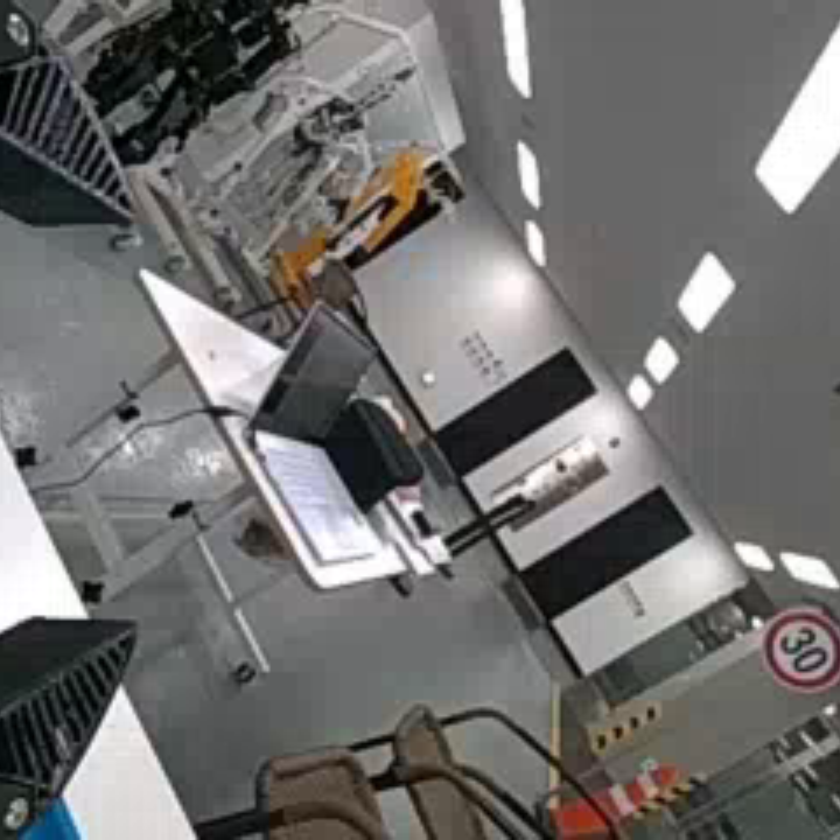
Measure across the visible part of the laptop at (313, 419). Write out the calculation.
Actual size: about 38.8 cm
Edges: (310, 313), (319, 558)
Size in the image = sqrt((319 - 310)^2 + (558 - 313)^2) = 245 px
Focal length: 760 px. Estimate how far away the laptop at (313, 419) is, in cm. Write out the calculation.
Distance = focal length * actual size / size in the image = 760 * 38.8 / 245 = 120.4 cm
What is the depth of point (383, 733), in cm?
302.8
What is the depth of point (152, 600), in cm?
208.9
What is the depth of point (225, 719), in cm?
207.7
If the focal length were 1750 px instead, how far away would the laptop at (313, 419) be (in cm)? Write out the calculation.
Distance = focal length * actual size / size in the image = 1750 * 38.8 / 245 = 277.1 cm
